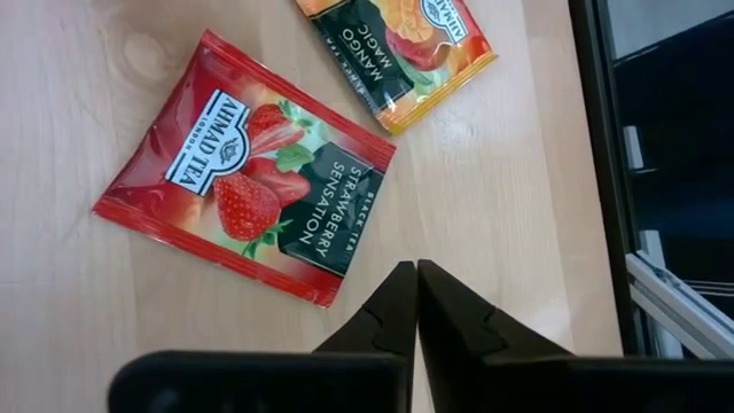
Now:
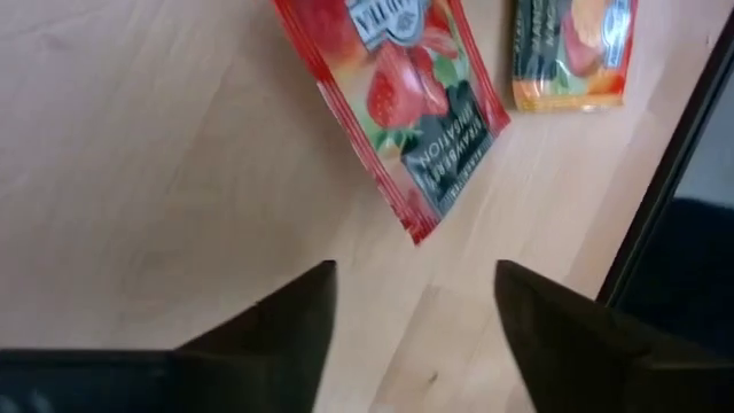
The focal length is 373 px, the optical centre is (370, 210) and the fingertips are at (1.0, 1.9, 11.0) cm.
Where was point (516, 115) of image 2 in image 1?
[397, 137]
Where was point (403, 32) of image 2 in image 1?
[229, 161]
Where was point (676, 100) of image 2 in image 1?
[554, 10]
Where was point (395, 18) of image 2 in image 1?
[216, 156]
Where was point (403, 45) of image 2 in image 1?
[234, 170]
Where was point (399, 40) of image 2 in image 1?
[228, 169]
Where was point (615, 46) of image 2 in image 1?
[451, 22]
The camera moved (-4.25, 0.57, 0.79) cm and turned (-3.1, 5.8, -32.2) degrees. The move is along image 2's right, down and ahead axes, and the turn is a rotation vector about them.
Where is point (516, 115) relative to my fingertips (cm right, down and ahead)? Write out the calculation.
Same point in image 1: (397, 137)
Lens distortion: small
Corrected for the turn = (397, 137) rotated by (3.1, -5.8, 32.2) degrees = (402, 133)
Disparity in x = 402 − 516 = -114 px
Pixels from centre = 402 − 370 = 32 px
Depth = (focal length × move right − pixels from centre × move ahead) / disparity = (373 × (-4.25) − 32 × 0.79) / (-114) = (-1585.25 − 25.28) / (-114) = -1610.53 / (-114) = 14.1 cm
Right of the camera = (x − centre x) × depth / focal length = (516 − 370) × 14.1 / 373 = 5.5 cm
Down from the camera = (y − centre y) × depth / focal length = (115 − 210) × 14.1 / 373 = -3.6 cm
From the fingertips = (right, down, depth) − fingertips = (5.5, -3.6, 14.1) − (1.0, 1.9, 11.0) = (4.5, -5.5, 3.1) cm
Would closing now pinch that exact spot? no
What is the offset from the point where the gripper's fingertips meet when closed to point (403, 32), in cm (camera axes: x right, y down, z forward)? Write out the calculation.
Same point in image 1: (229, 161)
Lens distortion: small
Corrected for the turn = (229, 161) rotated by (3.1, -5.8, 32.2) degrees = (241, 57)
Disparity in x = 241 − 403 = -162 px
Pixels from centre = 241 − 370 = -129 px
Depth = (focal length × move right − pixels from centre × move ahead) / disparity = (373 × (-4.25) − (-129) × 0.79) / (-162) = (-1585.25 − (-101.91)) / (-162) = -1483.34 / (-162) = 9.2 cm
Right of the camera = (x − centre x) × depth / focal length = (403 − 370) × 9.2 / 373 = 0.8 cm
Down from the camera = (y − centre y) × depth / focal length = (32 − 210) × 9.2 / 373 = -4.4 cm
From the fingertips = (right, down, depth) − fingertips = (0.8, -4.4, 9.2) − (1.0, 1.9, 11.0) = (-0.2, -6.3, -1.8) cm
Would closing now pinch that exact spot? no
